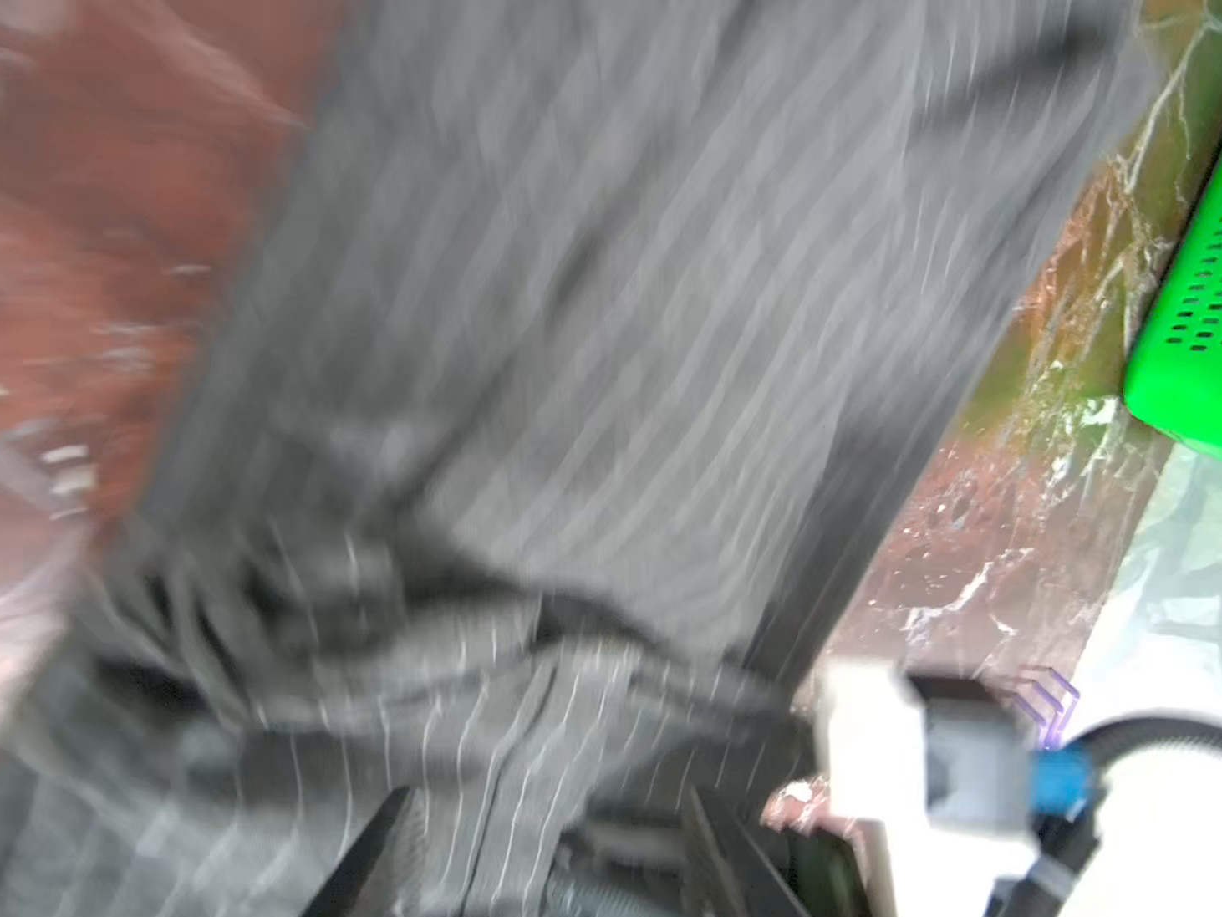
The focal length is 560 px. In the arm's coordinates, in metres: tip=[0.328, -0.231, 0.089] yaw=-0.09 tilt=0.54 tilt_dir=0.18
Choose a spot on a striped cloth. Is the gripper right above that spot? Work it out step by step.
Striped cloth: at (654, 245)
Where the gripper would land: (406, 607)
Offset right in the image ≈ 0.054 m
Offset up in the image ≈ 0.088 m
Image right, in the arm's axes = (cos(yaw), sin(yaw)) = (cos(-0.09), sin(-0.09)) = (0.996, -0.090)
Image up, in the arm's axes = (-sin(yaw), cos(yaw)) = (0.090, 0.996)
Move = offset right × image right + offset up × image up = 0.054 × (0.996, -0.090) + 0.088 × (0.090, 0.996) = (0.062, 0.083) m
Target = tip + move = (0.328, -0.231) + (0.062, 0.083) = (0.390, -0.148) m
Distance to move = √(0.062² + 0.083²) = 0.104 m
Lined up (within 0.02 m)? 0.104 ≥ 0.02, so no
